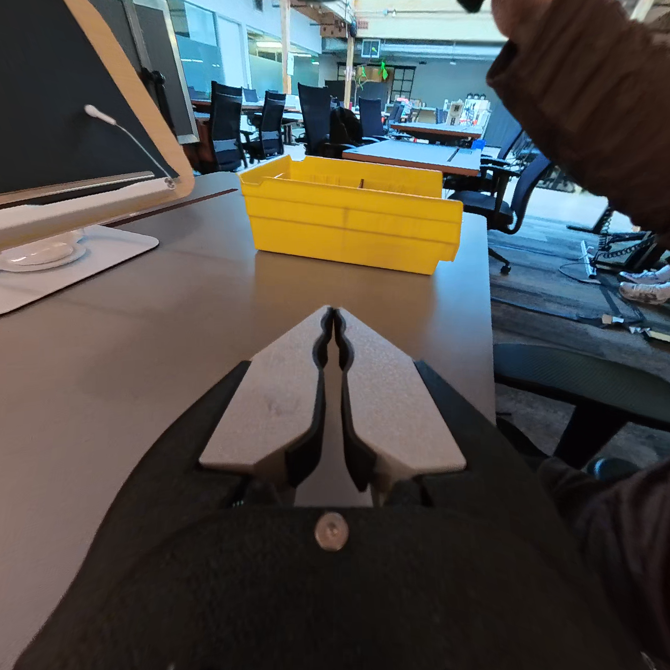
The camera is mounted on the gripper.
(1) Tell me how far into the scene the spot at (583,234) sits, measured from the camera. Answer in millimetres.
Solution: approx. 3163 millimetres
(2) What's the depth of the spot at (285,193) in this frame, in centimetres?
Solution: approx. 35.6 centimetres
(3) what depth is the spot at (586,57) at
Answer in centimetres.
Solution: approx. 25.6 centimetres
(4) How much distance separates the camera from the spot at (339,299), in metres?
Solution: approx. 0.338 metres
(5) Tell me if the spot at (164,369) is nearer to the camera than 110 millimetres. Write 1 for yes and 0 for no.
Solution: 0
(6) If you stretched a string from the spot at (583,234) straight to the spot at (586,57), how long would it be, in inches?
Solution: approx. 156.7 inches
